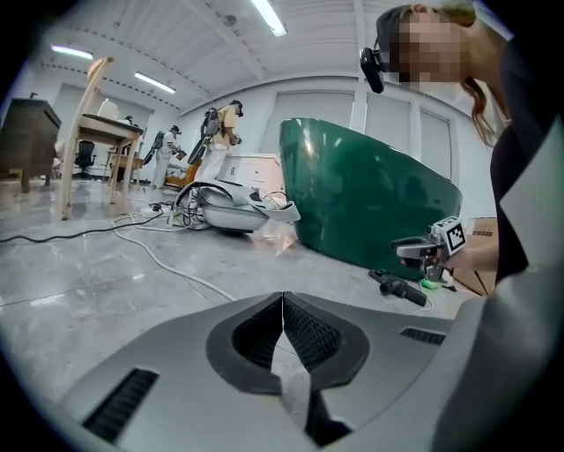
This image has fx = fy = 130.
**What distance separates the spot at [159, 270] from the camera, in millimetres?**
229 mm

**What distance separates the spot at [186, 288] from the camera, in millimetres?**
216 mm

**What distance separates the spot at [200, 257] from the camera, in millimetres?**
345 mm

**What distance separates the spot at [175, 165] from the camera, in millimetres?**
2772 mm

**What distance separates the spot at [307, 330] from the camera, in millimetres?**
72 mm

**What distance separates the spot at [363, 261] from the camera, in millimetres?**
581 mm

